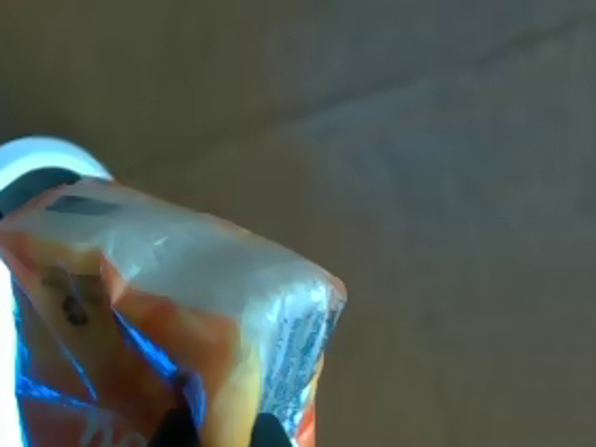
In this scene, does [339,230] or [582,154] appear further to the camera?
[339,230]

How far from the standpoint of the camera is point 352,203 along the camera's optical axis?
0.208m

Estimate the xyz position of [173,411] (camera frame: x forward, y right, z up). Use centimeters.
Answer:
(9.0, -1.6, -2.4)

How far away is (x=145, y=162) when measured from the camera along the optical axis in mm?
224

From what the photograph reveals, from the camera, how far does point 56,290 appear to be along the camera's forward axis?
0.326 feet

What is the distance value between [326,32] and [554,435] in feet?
0.457

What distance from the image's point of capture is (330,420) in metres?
0.245

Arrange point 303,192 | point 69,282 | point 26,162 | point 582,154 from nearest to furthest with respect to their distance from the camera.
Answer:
1. point 69,282
2. point 26,162
3. point 582,154
4. point 303,192

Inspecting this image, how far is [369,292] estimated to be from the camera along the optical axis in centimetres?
21.9

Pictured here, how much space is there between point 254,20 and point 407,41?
0.143 feet

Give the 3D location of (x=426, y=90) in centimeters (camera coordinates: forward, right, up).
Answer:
(18.8, 3.4, 3.6)

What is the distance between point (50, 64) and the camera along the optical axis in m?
0.220

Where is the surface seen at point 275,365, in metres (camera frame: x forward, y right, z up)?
(0.091, -0.003, -0.018)

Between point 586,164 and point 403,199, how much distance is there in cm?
4.8

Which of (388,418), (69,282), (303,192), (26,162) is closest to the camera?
(69,282)

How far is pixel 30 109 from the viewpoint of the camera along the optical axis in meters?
0.229

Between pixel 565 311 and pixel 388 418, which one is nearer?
pixel 565 311

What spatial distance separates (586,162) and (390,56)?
57mm

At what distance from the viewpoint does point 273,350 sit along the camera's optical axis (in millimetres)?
90

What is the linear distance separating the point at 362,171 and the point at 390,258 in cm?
2.9

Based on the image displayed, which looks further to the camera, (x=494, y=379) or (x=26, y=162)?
(x=494, y=379)

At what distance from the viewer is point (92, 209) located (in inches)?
4.20

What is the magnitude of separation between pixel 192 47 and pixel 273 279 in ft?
0.421
